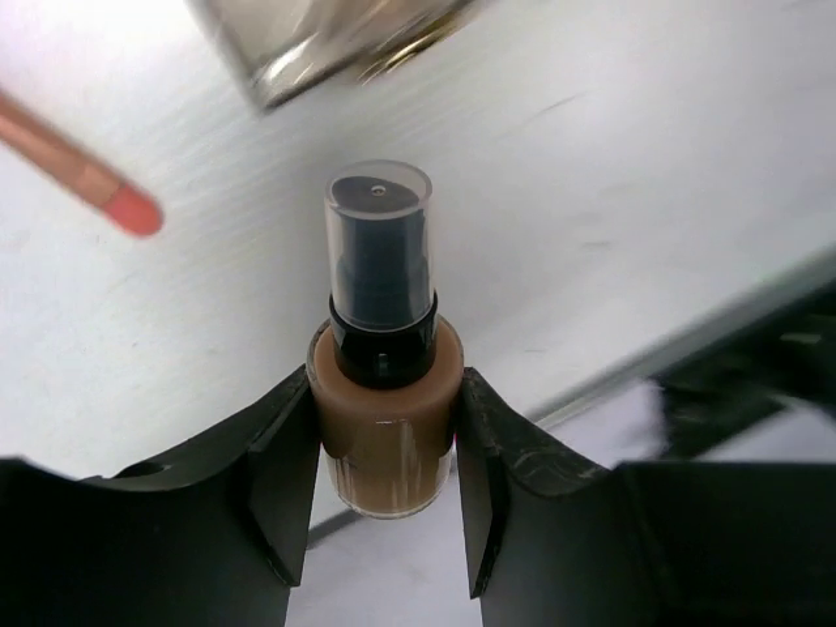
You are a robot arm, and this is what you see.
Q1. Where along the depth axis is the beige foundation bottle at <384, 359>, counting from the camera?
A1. 11 centimetres.

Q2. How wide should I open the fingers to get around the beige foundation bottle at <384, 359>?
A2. 4 centimetres.

